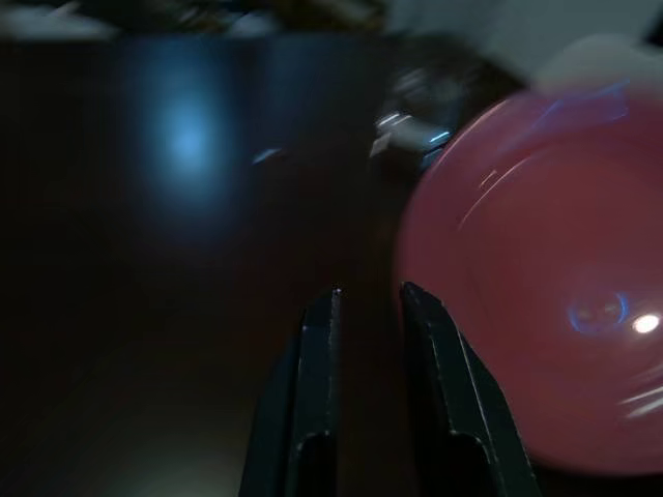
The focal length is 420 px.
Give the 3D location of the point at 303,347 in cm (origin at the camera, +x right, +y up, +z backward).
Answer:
(-0.7, -2.1, -8.2)

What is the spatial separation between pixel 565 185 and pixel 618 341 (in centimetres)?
8.0

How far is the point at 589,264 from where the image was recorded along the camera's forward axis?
0.211 metres

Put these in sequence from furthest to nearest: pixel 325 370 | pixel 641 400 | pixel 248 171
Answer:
pixel 248 171, pixel 641 400, pixel 325 370

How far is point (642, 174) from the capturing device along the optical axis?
0.693ft

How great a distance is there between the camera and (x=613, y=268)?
0.208 m

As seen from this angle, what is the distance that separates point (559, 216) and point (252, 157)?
10.19 inches

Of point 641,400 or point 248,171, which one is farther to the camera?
point 248,171

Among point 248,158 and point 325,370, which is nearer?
point 325,370

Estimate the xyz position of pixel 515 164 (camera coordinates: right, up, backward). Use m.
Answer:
(0.094, 0.040, -0.224)

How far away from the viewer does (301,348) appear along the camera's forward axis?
8.2cm

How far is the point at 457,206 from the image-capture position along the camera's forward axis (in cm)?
22.5

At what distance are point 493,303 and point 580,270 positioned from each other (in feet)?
0.150

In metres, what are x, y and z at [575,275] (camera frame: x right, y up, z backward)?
(0.119, -0.018, -0.212)

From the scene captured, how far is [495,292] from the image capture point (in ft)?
0.708

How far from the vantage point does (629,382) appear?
205mm

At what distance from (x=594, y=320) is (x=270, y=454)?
0.198 meters

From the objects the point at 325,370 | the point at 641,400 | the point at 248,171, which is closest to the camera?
the point at 325,370

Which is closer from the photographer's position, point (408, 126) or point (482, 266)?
point (482, 266)

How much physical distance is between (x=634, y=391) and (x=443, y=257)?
11.0cm

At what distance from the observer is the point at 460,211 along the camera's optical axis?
225mm

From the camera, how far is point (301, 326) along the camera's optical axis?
89mm

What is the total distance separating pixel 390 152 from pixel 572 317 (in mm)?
263
